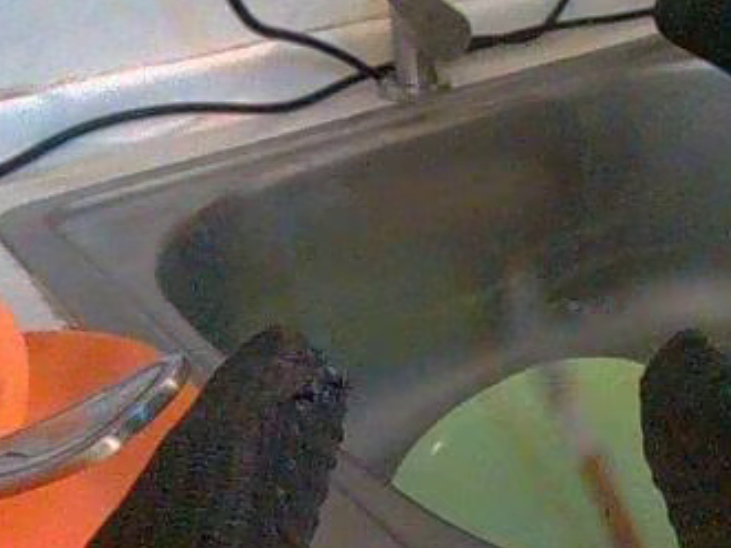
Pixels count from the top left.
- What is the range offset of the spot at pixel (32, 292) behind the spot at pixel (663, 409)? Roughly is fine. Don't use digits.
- two hundred sixty-one millimetres
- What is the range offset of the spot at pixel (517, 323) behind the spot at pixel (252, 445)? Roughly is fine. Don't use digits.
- four hundred ninety-seven millimetres
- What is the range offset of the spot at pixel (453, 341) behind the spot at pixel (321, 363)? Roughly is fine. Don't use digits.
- four hundred forty-eight millimetres
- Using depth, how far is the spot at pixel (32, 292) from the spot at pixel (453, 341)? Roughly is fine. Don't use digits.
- two hundred seventy millimetres
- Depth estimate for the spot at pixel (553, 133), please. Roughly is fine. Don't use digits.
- five hundred fifty-seven millimetres
